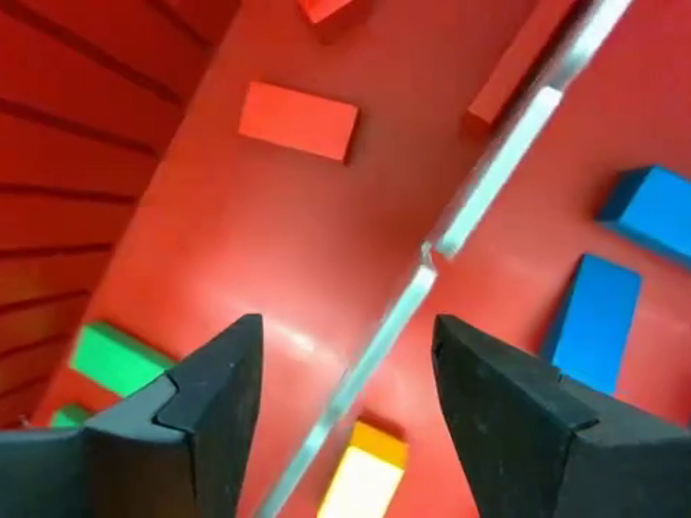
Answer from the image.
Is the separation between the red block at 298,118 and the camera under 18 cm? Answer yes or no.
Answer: No.
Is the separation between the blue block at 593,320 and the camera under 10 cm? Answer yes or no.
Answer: No.
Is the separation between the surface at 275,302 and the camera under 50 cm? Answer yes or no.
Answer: Yes.
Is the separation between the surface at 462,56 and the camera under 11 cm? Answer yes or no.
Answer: No.
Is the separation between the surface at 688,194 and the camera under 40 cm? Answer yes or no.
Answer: Yes.
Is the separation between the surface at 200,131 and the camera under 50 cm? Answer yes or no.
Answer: Yes.
